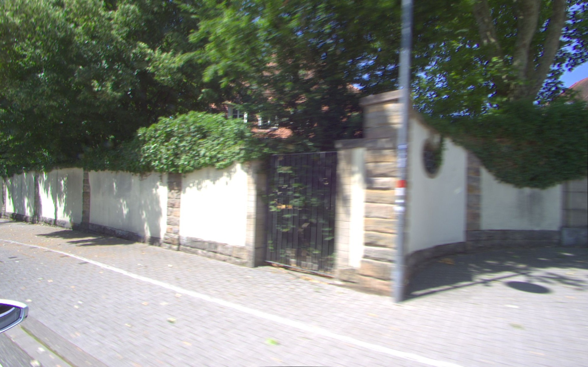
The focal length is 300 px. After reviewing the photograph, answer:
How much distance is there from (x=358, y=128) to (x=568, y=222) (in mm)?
6833

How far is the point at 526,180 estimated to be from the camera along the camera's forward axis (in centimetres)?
775

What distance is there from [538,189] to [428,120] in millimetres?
4735

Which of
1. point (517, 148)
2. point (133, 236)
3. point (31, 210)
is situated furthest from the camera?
point (31, 210)

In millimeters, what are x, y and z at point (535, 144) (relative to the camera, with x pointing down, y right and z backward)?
(-1106, 6210, -7738)

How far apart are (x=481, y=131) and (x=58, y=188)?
15.2 m

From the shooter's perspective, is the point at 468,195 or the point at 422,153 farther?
the point at 468,195

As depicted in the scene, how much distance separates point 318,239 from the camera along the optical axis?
6285 mm

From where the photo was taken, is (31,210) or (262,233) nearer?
(262,233)

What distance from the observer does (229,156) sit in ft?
20.4

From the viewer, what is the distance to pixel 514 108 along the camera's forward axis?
7.90 meters

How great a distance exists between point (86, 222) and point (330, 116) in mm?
9683

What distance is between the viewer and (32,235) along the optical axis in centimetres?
980

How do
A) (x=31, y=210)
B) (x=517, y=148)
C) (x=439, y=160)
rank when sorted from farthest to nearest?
(x=31, y=210)
(x=517, y=148)
(x=439, y=160)

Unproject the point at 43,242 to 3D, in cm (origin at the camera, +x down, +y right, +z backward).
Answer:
(145, -710, -852)

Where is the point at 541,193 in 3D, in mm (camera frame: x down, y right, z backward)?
(105, 6529, -7927)

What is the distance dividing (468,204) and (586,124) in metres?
3.70

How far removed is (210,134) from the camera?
6.61 meters

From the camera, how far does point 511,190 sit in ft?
25.4

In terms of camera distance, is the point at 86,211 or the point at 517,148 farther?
the point at 86,211

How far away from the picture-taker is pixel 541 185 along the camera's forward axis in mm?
7814

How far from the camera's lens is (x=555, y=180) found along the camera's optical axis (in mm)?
7840

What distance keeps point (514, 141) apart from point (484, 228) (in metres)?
2.29
